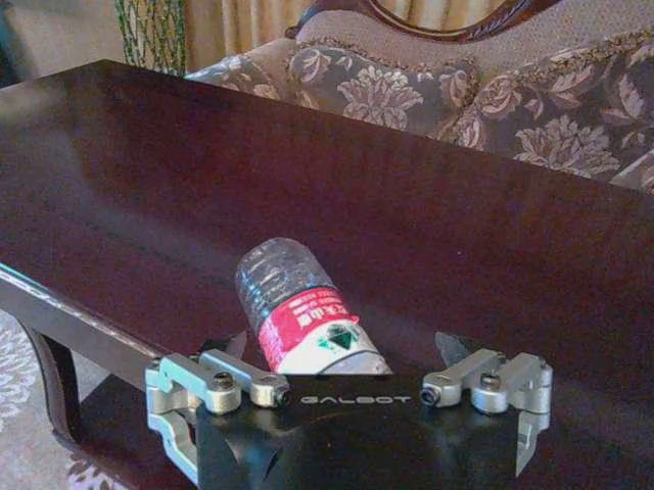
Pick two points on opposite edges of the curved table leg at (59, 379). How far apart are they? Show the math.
Real size ≈ 6.7 cm
Edge pixels: (44, 384), (74, 375)
Apparent size = √((74 - 44)² + (384 - 375)²) = 31 px
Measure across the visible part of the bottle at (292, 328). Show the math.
Real size ≈ 6.0 cm
Edge pixels: (262, 348), (341, 298)
Apparent size = √((341 - 262)² + (348 - 298)²) = 93 px
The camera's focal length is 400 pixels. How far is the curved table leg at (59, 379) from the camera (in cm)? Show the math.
Distance = focal length × real size / apparent size = 400 × 6.7 / 31 = 86.5 cm
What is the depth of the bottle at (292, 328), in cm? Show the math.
Distance = focal length × real size / apparent size = 400 × 6.0 / 93 = 25.8 cm
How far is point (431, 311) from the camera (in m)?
0.335
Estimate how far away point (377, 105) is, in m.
1.473
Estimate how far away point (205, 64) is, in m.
2.643
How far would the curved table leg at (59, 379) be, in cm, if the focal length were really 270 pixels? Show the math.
Distance = focal length × real size / apparent size = 270 × 6.7 / 31 = 58.4 cm
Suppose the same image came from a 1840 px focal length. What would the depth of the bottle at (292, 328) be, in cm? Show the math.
Distance = focal length × real size / apparent size = 1840 × 6.0 / 93 = 118.7 cm
